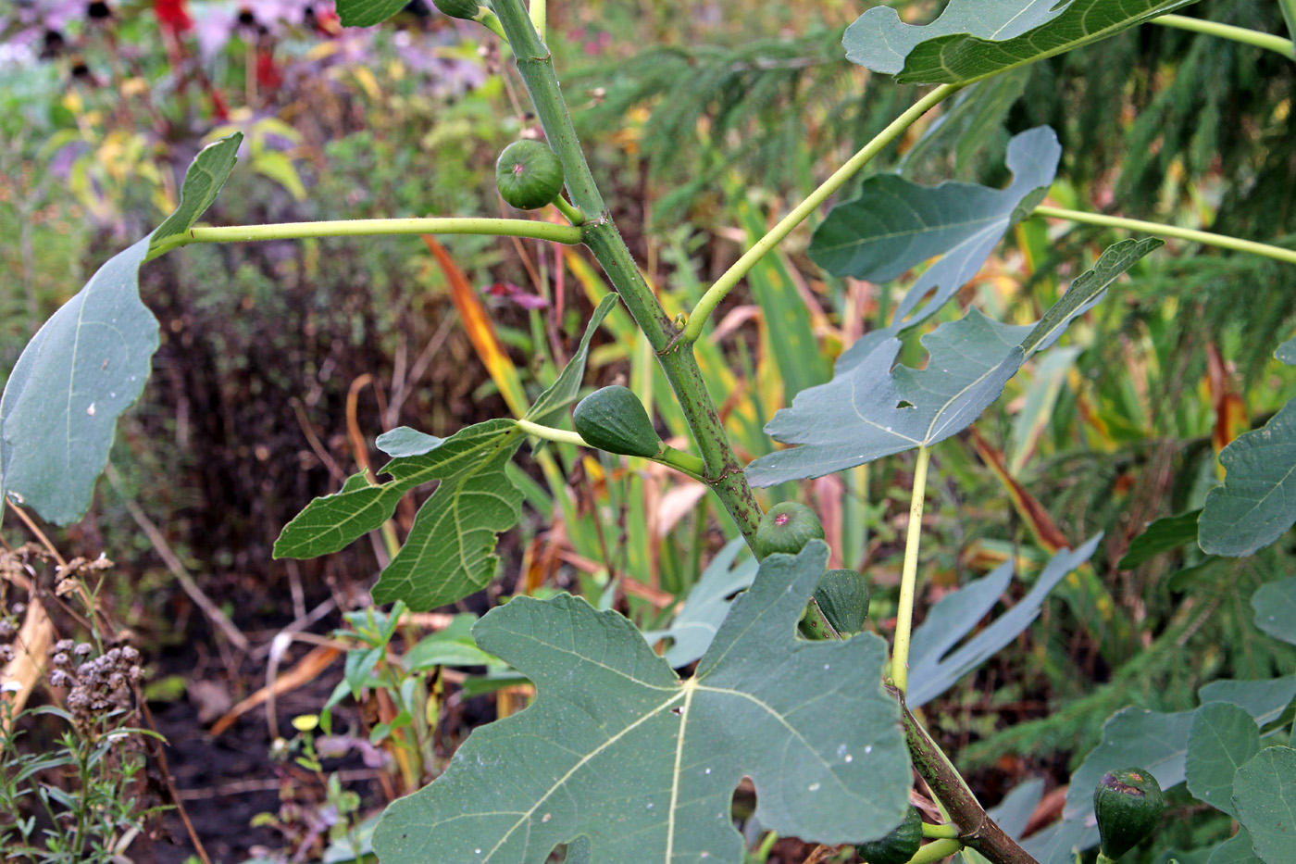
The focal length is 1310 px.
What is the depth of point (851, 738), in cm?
37.5
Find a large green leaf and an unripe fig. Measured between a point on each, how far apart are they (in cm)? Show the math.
Large green leaf: pixel (665, 740), depth: about 42.1 cm
Unripe fig: pixel (1127, 808), depth: about 46.1 cm
Difference in the image plane: about 16.6 cm
Depth difference = 46.1 - 42.1 = 4.0 cm
Distance = sqrt(difference in the image plane^2 + depth difference^2) = sqrt(16.6^2 + 4.0^2) = 17.1 cm
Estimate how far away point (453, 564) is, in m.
0.578
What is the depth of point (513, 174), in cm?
44.1
